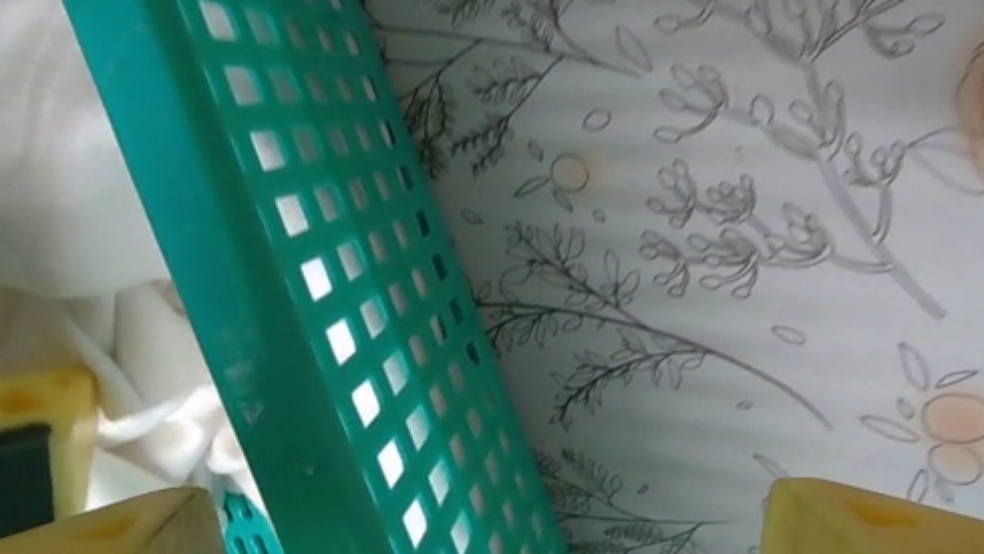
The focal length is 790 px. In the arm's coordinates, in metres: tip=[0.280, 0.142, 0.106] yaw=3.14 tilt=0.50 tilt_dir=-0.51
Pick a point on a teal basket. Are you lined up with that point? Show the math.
Teal basket: at (341, 214)
Where the gripper would land: (668, 300)
Error right in the image ~ -0.048 m
Error up in the image ~ 0.026 m
Image right, in the arm's axes = (cos(yaw), sin(yaw)) = (cos(3.14), sin(3.14)) = (-1.000, 0.002)
Image up, in the arm's axes = (-sin(yaw), cos(yaw)) = (-0.002, -1.000)
Move = error right * image right + error up * image up = -0.048 * (-1.000, 0.002) + 0.026 * (-0.002, -1.000) = (0.048, -0.026) m
Target = tip + move = (0.280, 0.142) + (0.048, -0.026) = (0.328, 0.116) m
Distance to move = sqrt(0.048**2 + (-0.026)**2) = 0.055 m
Lined up (within 0.02 m)? 0.055 >= 0.02, so no
